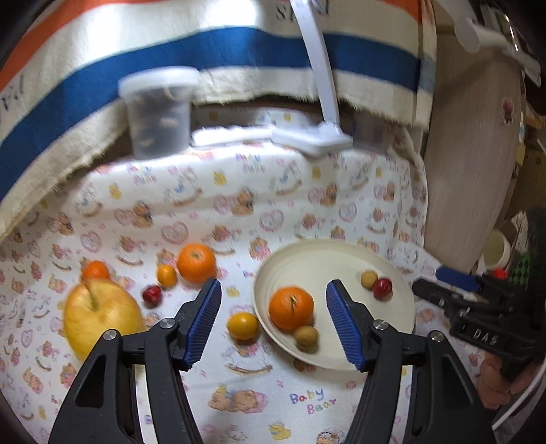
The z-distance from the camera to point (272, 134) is 28.2 cm.
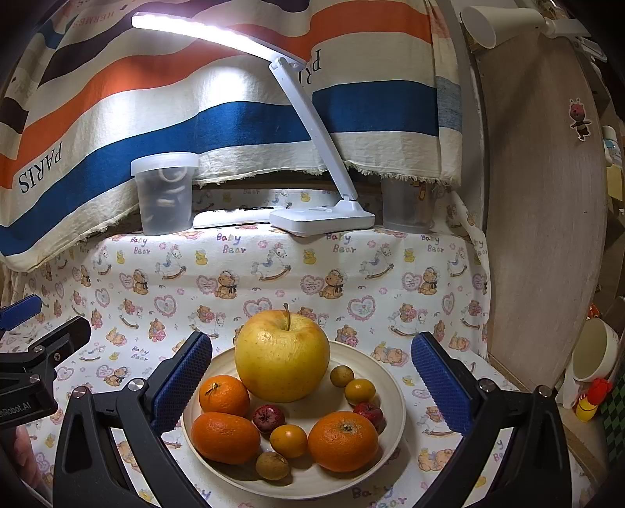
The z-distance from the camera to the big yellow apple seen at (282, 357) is 17.7 cm.
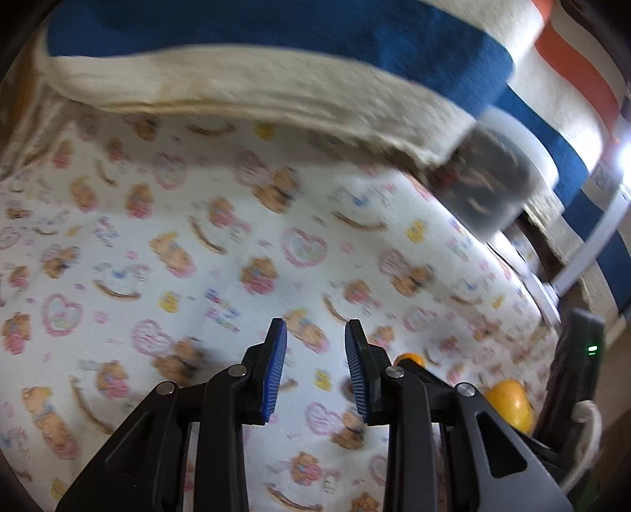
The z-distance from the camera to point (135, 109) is 8.9 cm.
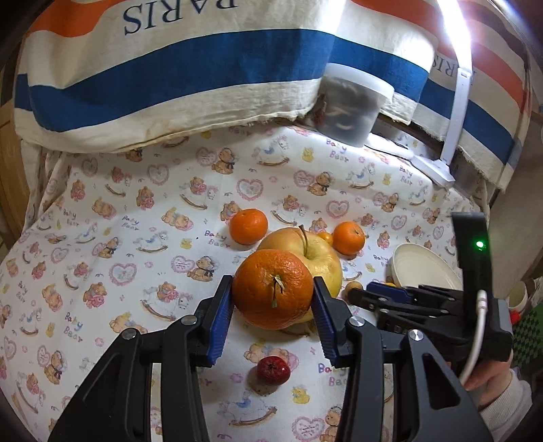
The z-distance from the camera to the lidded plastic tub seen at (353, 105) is 22.5 cm.
